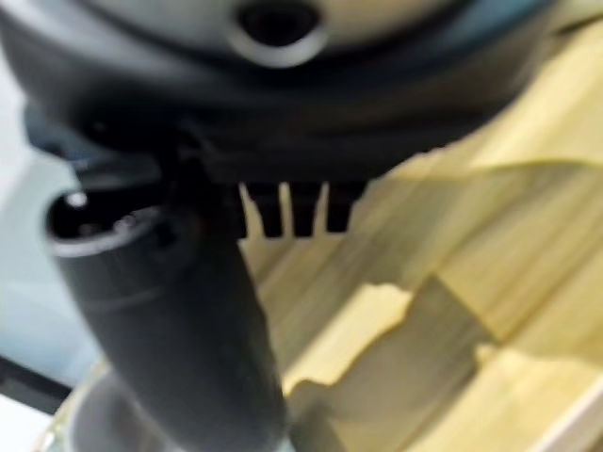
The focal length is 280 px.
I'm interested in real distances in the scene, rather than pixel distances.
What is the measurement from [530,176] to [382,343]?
0.294ft

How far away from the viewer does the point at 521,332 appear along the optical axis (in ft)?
0.28

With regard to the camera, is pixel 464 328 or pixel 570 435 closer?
pixel 570 435

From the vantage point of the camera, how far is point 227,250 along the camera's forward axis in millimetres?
62

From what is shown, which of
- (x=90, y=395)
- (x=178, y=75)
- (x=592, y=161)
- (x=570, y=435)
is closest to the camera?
(x=178, y=75)

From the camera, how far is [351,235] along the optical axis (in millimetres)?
181

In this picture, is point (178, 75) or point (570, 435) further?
point (570, 435)

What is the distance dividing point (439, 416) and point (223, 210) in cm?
9.4

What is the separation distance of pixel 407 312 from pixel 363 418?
0.05 m

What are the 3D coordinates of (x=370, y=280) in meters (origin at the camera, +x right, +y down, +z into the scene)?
(0.036, 0.024, 0.148)

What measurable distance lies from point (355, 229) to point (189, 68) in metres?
0.15

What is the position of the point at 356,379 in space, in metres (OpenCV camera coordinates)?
(0.024, 0.063, 0.124)

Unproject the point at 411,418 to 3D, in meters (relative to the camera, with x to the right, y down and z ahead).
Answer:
(0.038, 0.064, 0.098)

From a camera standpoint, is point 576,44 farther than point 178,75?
Yes

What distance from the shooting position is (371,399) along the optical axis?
11.4cm

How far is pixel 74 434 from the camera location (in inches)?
5.47

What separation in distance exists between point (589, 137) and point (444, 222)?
2.22 inches

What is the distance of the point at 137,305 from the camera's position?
0.170 ft

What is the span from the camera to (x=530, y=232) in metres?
0.10

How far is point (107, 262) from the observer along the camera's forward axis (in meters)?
0.05

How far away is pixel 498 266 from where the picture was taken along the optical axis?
10.3 cm

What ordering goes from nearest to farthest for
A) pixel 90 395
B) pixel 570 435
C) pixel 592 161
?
pixel 570 435 < pixel 592 161 < pixel 90 395

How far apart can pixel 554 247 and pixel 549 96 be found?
75 millimetres
